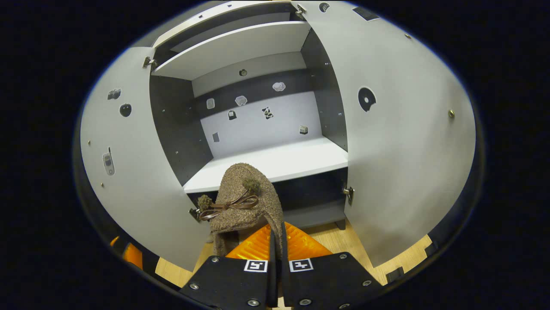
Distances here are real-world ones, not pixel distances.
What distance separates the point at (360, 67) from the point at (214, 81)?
0.557 m
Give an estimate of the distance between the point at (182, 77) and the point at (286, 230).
0.666 m
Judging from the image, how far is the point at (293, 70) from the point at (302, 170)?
0.455 m
